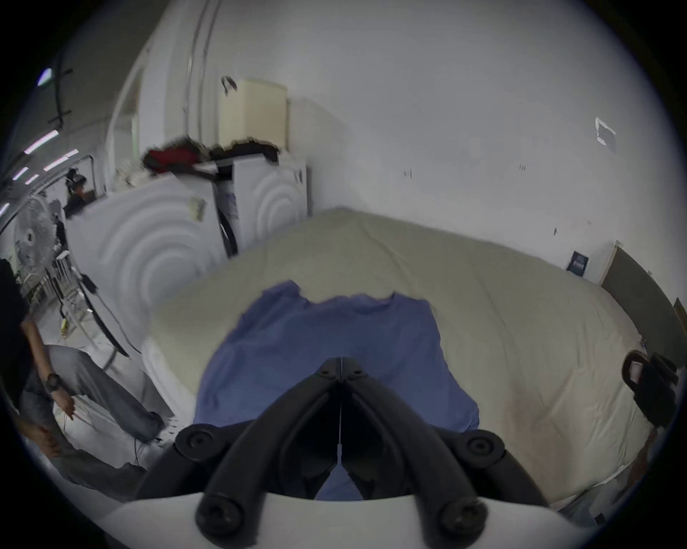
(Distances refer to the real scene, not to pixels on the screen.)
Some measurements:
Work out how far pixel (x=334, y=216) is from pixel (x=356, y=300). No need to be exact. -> roughly 0.66 m
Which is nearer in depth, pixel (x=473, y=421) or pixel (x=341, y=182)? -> pixel (x=473, y=421)
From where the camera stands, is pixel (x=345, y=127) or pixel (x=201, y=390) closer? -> pixel (x=201, y=390)
